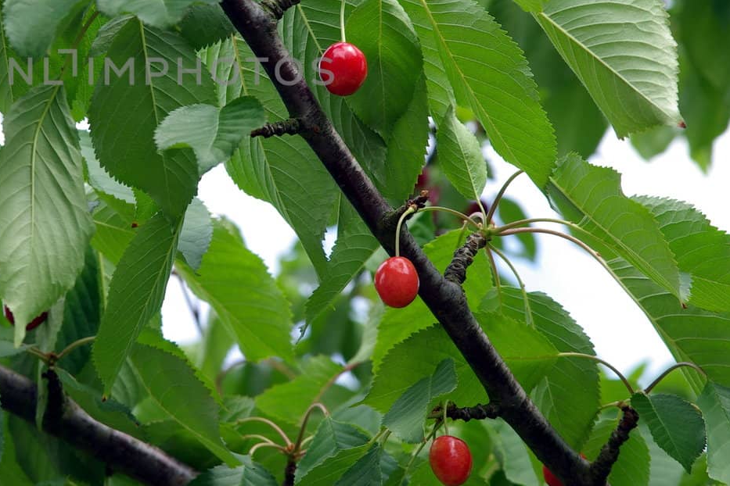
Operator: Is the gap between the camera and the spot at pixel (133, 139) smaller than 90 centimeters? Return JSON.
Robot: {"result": true}
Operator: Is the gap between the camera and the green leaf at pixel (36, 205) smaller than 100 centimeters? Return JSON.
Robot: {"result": true}
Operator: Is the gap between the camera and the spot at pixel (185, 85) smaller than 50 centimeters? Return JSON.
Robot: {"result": false}
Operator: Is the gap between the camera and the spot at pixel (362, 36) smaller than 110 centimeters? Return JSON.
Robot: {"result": true}
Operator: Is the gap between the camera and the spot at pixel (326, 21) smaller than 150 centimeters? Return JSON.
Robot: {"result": true}
